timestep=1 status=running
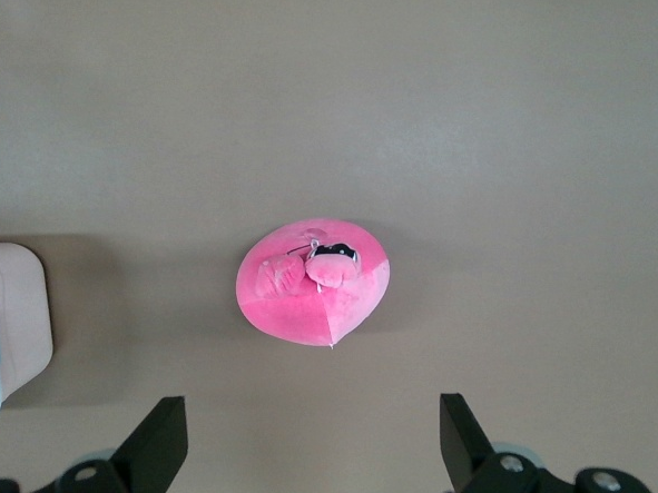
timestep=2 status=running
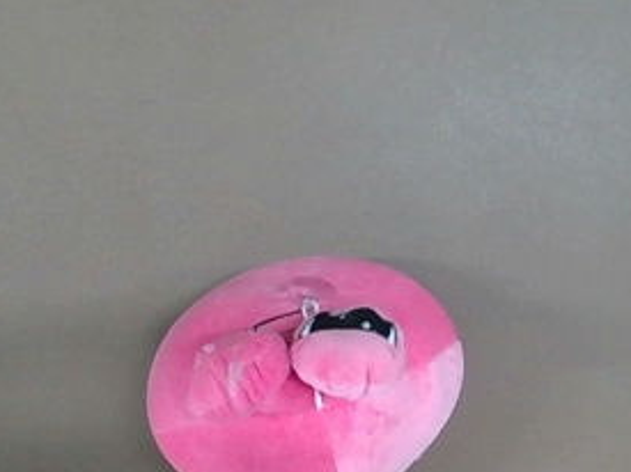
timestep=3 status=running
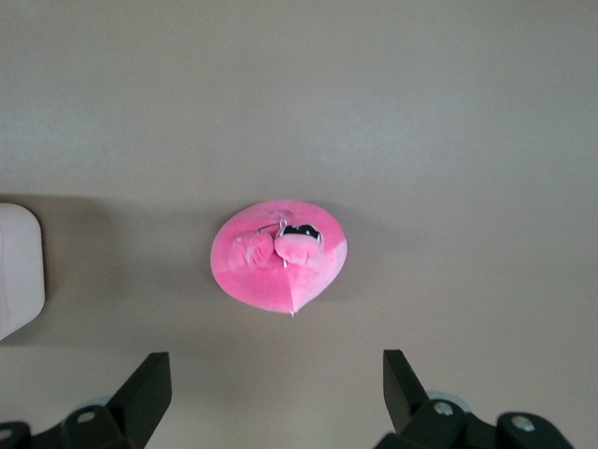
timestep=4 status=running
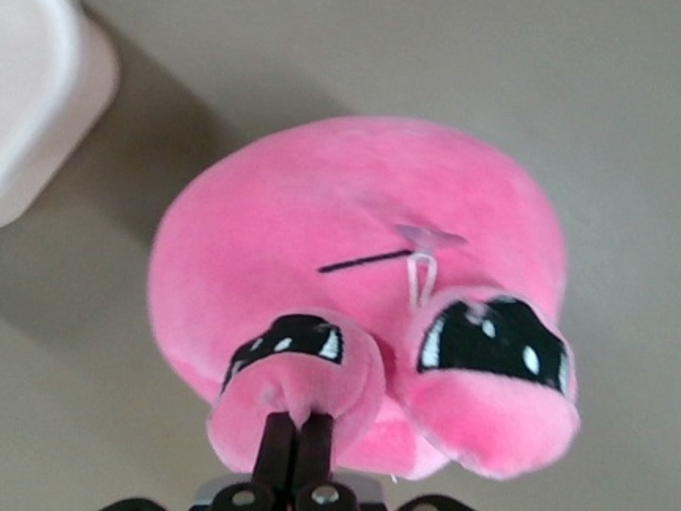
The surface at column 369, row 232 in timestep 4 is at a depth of 202 mm.
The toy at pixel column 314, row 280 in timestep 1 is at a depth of 450 mm.
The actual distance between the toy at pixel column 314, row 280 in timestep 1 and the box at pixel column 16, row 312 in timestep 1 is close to 390 mm.
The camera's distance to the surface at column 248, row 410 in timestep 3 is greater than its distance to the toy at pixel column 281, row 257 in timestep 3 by 203 mm.
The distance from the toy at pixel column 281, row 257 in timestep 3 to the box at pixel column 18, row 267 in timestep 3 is 393 mm.
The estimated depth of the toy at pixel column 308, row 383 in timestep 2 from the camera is 448 mm.
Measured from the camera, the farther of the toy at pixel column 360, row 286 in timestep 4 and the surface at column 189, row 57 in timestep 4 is the surface at column 189, row 57 in timestep 4.
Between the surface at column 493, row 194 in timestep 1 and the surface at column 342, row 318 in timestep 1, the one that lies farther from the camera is the surface at column 493, row 194 in timestep 1.
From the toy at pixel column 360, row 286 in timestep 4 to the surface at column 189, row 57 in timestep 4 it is 358 mm.
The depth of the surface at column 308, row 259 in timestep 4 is 203 mm.
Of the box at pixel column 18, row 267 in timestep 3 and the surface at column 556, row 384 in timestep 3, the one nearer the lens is the box at pixel column 18, row 267 in timestep 3.
